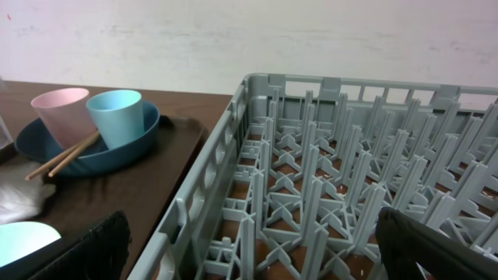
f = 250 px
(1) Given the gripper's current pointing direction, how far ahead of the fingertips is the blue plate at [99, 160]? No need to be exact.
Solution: About 22 centimeters
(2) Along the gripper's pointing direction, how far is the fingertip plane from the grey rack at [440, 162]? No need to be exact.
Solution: About 20 centimeters
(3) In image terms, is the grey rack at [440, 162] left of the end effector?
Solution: No
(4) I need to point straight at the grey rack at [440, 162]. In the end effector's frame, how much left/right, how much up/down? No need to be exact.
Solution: Right: 24 centimeters and down: 8 centimeters
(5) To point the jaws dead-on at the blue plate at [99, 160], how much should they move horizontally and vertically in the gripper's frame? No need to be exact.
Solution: Left: 20 centimeters and down: 9 centimeters
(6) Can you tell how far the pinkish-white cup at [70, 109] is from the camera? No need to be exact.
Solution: About 36 centimeters
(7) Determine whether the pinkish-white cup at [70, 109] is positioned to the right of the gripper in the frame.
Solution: No
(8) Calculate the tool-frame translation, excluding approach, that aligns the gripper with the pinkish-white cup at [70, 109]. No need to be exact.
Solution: Left: 26 centimeters and down: 4 centimeters
